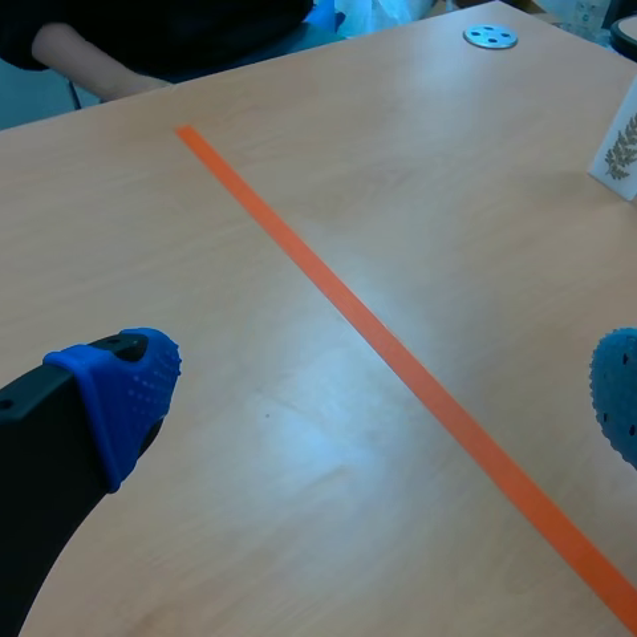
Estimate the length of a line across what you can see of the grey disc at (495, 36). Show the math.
Actual size ≈ 7.8 cm
Edge pixels: (463, 36), (516, 36)
Size in the image = 516 − 463 = 53 px
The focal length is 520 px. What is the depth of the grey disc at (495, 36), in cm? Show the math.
Depth = focal length × actual size / size in the image = 520 × 7.8 / 53 = 76.5 cm
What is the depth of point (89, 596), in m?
0.273
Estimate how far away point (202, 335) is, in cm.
38.4
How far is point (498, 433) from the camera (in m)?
0.342
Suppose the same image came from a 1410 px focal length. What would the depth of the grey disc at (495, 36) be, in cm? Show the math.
Depth = focal length × actual size / size in the image = 1410 × 7.8 / 53 = 207.5 cm
